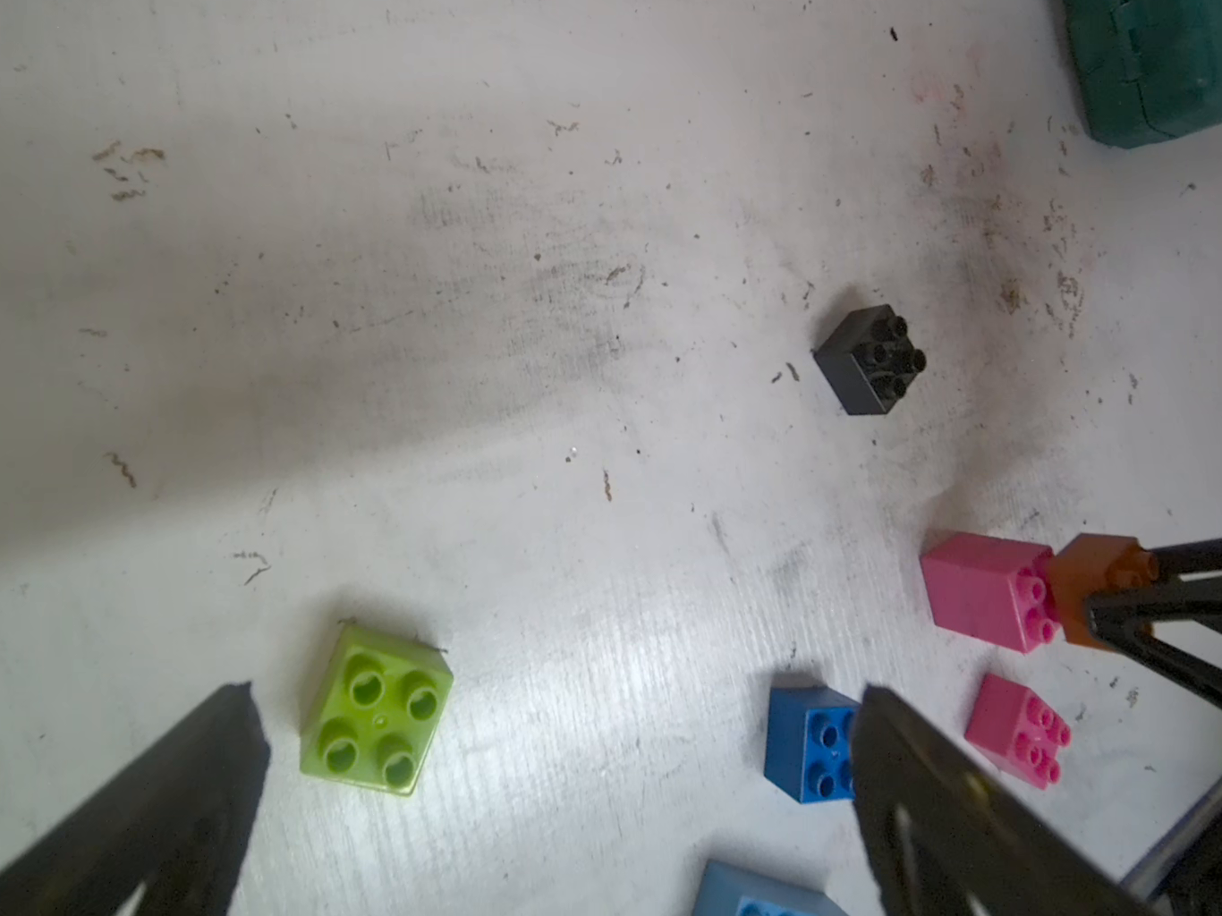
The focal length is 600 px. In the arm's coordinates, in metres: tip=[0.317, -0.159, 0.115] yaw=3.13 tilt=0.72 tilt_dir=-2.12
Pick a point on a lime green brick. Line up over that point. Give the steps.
Lime green brick: pixel (377, 708)
Going straight down, the gripper lands at: (423, 592)
Offset right in the image ≈ -0.016 m
Offset up in the image ≈ -0.024 m
Image right, in the arm's axes = (cos(yaw), sin(yaw)) = (cos(3.13), sin(3.13)) = (-1.000, 0.012)
Image up, in the arm's axes = (-sin(yaw), cos(yaw)) = (-0.012, -1.000)
Move = offset right * image right + offset up * image up = -0.016 * (-1.000, 0.012) + (-0.024) * (-0.012, -1.000) = (0.016, 0.024) m
Target = tip + move = (0.317, -0.159) + (0.016, 0.024) = (0.333, -0.135) m
Distance to move = sqrt(0.016^2 + 0.024^2) = 0.029 m
Already lined up (within 0.02 m)? 0.029 >= 0.02, so no
